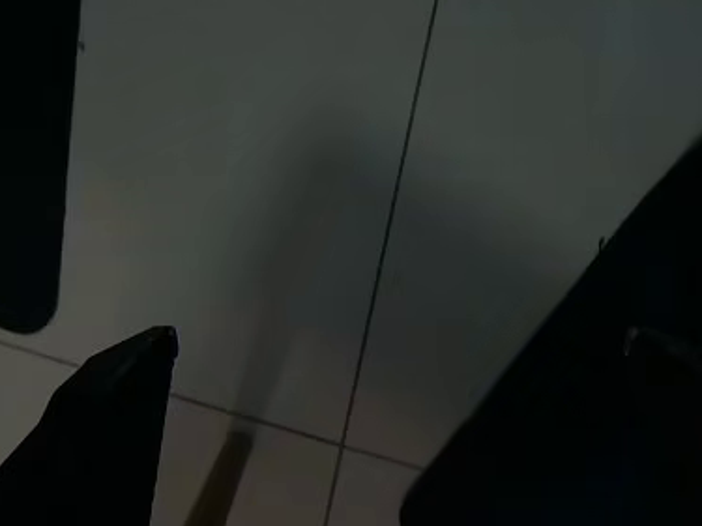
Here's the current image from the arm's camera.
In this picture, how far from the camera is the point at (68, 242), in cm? 71.6 centimeters.
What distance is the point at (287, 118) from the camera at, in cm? The depth is 63.4 centimeters.
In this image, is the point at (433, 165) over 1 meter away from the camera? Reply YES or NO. NO
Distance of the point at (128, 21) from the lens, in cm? Roughly 63.9 centimeters from the viewpoint.
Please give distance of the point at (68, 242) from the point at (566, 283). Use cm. Straight line: 45.9 centimeters.
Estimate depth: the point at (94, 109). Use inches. The depth is 26.3 inches.
